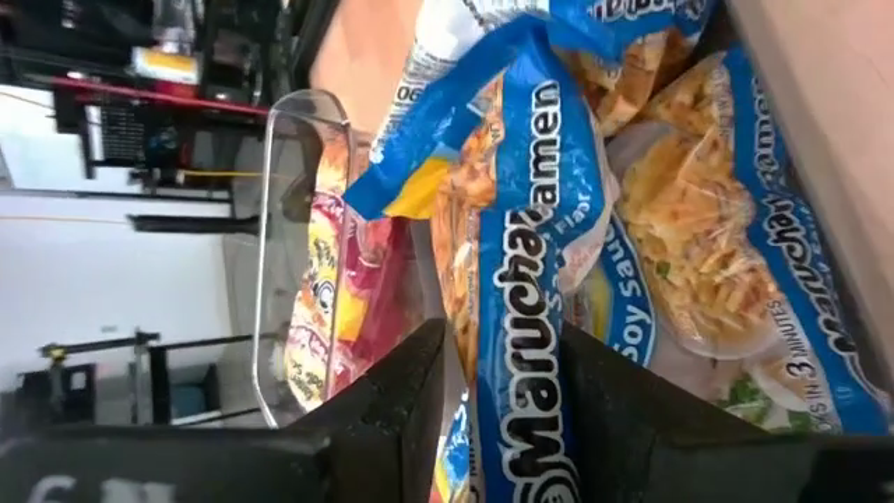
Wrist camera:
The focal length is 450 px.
Input: Along the approach vector, what's the offset from the TCP to the packet located at (706,299)? Reply in plain English.
Output: In the pointing direction, the distance still to close between the jaws and the packet located at (706,299) is 3.2 cm.
Input: distance left right from fingers to the packet located at (706,299)? Reply in plain English.
Output: To line the gripper up with the packet located at (706,299), it needs to move 7.0 cm to the right.
